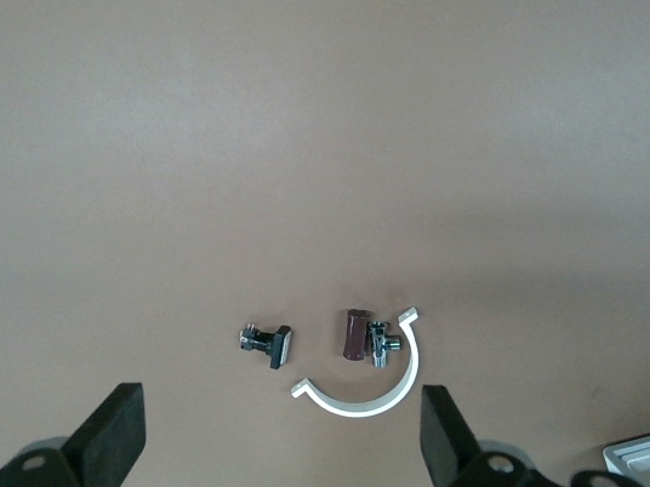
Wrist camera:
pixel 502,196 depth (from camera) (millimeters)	594
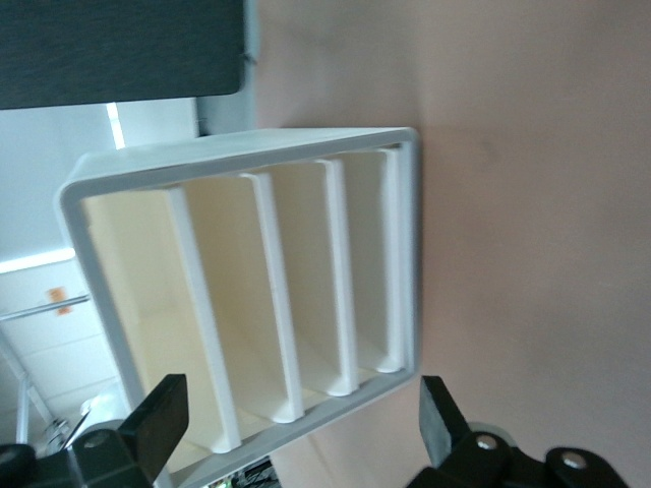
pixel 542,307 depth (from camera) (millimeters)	296
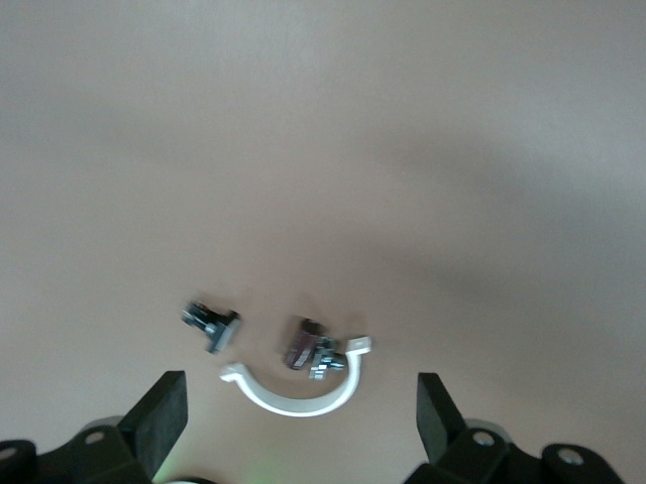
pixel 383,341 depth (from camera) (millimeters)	494
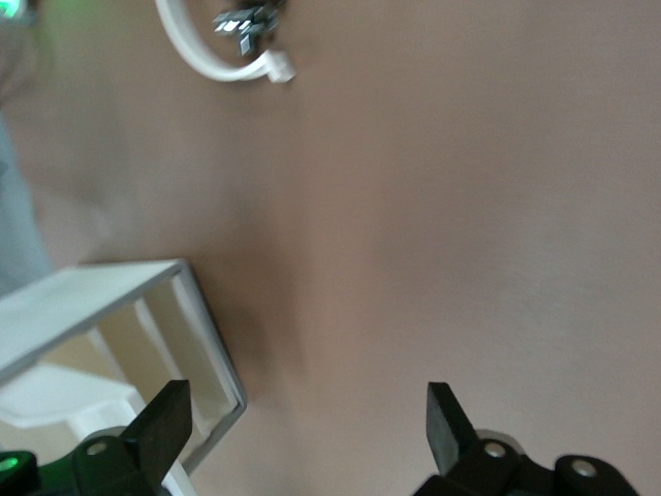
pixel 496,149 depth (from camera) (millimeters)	319
